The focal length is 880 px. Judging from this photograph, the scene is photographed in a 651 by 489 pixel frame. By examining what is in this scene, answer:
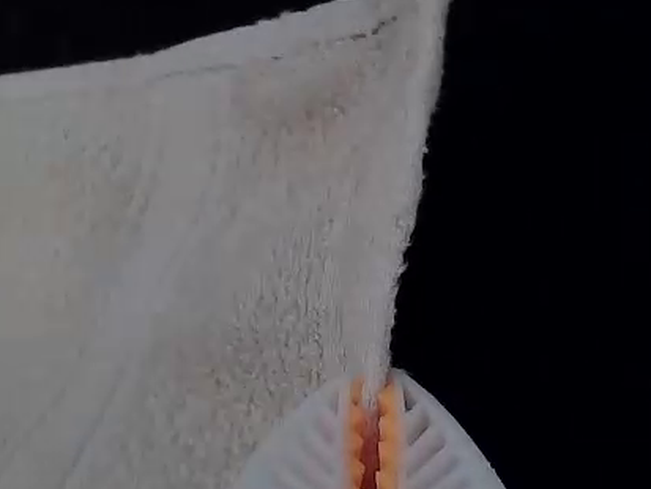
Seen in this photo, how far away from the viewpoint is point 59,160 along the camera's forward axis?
185 millimetres

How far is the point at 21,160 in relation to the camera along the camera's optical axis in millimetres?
190

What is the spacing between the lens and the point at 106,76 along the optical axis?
0.618 feet

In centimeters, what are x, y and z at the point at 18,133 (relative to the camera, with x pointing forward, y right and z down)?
(19.3, -7.3, -2.6)

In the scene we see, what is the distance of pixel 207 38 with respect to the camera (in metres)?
0.18

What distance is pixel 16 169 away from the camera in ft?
0.62

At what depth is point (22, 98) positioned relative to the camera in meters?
0.20

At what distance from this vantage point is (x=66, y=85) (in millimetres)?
191

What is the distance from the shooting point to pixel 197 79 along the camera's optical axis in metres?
0.18

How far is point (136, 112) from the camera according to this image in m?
0.18
